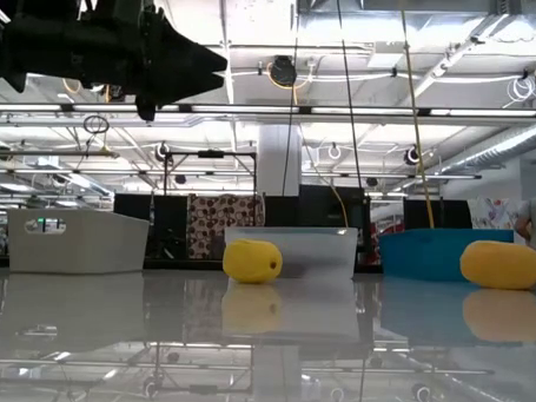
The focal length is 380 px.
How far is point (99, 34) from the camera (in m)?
0.365
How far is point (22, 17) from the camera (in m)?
0.360
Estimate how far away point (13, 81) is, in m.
0.373
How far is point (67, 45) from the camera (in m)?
0.362
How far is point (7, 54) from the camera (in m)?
0.363
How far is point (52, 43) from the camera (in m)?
0.360
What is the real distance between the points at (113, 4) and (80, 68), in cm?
8.8
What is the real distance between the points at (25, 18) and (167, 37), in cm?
13.3
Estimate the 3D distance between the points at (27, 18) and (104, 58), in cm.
7.8
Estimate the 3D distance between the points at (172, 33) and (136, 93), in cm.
10.3
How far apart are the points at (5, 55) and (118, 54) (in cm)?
10.6
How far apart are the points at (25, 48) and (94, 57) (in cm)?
6.4
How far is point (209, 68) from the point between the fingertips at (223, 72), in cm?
2.8
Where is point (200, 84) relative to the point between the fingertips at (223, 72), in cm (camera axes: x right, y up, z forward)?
-2.5, -0.8, 1.4
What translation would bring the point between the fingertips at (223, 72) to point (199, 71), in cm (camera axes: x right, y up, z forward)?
-2.2, -0.8, -2.6
